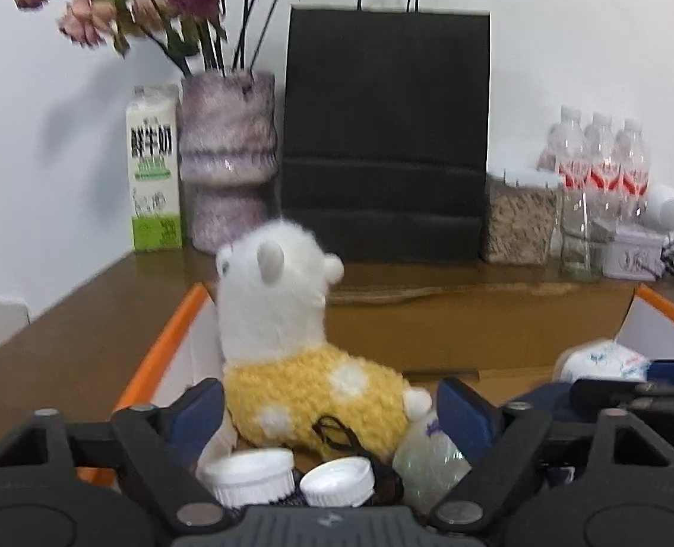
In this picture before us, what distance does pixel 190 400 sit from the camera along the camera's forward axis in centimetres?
12.3

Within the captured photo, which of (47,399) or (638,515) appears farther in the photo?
(47,399)

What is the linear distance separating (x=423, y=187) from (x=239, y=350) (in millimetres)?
382

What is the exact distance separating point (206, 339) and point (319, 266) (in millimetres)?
82

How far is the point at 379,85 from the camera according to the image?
0.504 metres

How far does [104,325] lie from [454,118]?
45.1 centimetres

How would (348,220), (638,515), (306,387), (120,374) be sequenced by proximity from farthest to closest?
(348,220), (120,374), (306,387), (638,515)

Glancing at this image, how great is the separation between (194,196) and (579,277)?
20.92 inches

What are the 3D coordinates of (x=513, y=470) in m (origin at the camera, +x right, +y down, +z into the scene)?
(0.032, 0.036, 0.070)

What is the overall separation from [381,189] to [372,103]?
0.107m

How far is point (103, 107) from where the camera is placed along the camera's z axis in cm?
62.7

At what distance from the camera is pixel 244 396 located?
21.5 cm

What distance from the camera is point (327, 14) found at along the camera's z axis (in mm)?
486

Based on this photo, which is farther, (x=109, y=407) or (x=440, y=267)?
(x=440, y=267)

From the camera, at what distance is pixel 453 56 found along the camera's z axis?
0.481m

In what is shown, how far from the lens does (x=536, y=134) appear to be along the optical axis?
0.608 metres

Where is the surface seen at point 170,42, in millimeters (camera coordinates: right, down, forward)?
(-208, -291, 477)

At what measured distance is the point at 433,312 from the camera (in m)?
0.291

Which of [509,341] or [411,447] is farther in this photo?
[509,341]

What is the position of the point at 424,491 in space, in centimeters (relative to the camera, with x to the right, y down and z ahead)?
(3.6, 9.0, 16.5)

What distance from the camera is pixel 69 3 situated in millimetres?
372

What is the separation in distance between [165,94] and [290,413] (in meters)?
0.509

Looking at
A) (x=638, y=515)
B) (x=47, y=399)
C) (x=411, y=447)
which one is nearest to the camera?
(x=638, y=515)
